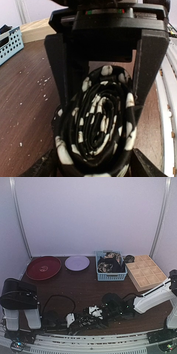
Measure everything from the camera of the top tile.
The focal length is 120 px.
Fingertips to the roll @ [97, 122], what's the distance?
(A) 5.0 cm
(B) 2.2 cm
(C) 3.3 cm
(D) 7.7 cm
(C)
